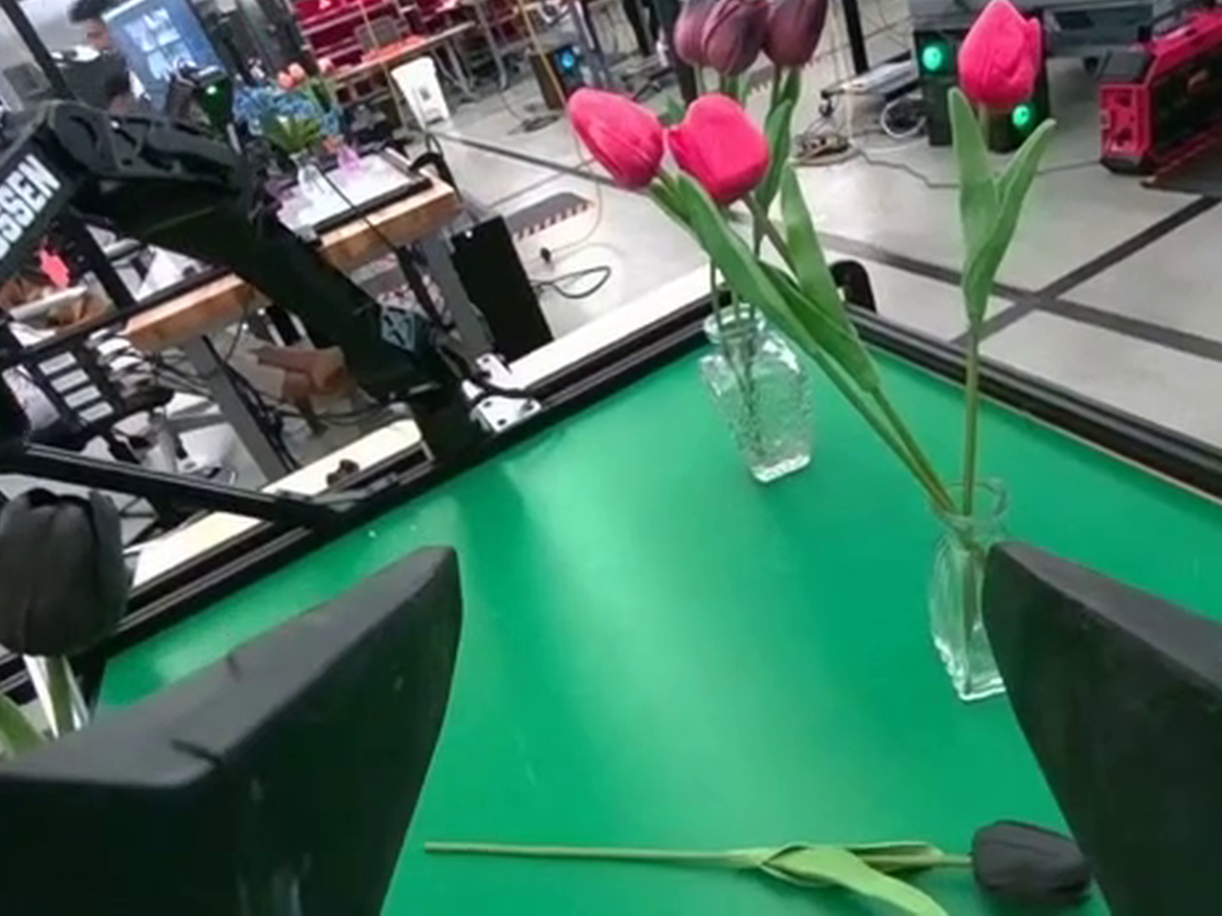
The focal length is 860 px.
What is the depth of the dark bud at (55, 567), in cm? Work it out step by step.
Physical size: about 4.6 cm
Edge pixels: (55, 494), (55, 655)
Size in the image = 655 - 494 = 161 px
Depth = focal length * physical size / size in the image = 860 * 4.6 / 161 = 24.6 cm
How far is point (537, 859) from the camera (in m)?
0.466
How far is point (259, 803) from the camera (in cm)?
6.0
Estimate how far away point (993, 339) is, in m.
2.411
